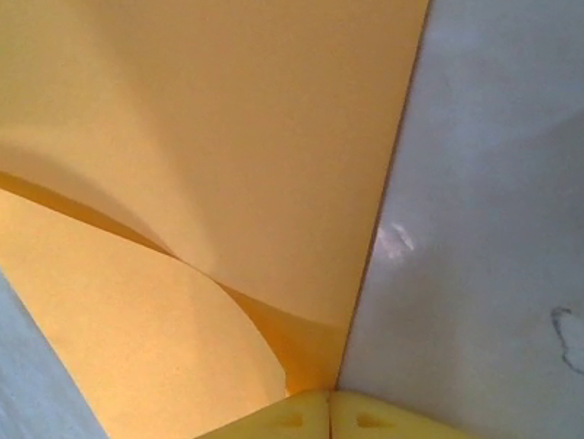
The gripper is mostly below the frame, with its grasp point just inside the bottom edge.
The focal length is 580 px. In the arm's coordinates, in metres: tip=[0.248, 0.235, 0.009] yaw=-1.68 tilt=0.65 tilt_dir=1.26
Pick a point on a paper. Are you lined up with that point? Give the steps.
Paper: at (179, 37)
Spot straight below the gripper: (329, 418)
Gap right in the picture ≈ -0.027 m
Gap up in the picture ≈ 0.059 m
Picture right, in the arm's axes = (cos(yaw), sin(yaw)) = (cos(-1.68), sin(-1.68)) = (-0.109, -0.994)
Picture up, in the arm's axes = (-sin(yaw), cos(yaw)) = (0.994, -0.109)
Move = gap right × picture right + gap up × picture up = -0.027 × (-0.109, -0.994) + 0.059 × (0.994, -0.109) = (0.062, 0.020) m
New position = tip + move = (0.248, 0.235) + (0.062, 0.020) = (0.310, 0.255) m
Length of the move = √(0.062² + 0.020²) = 0.065 m
Lined up (within 0.02 m)? 0.065 ≥ 0.02, so no
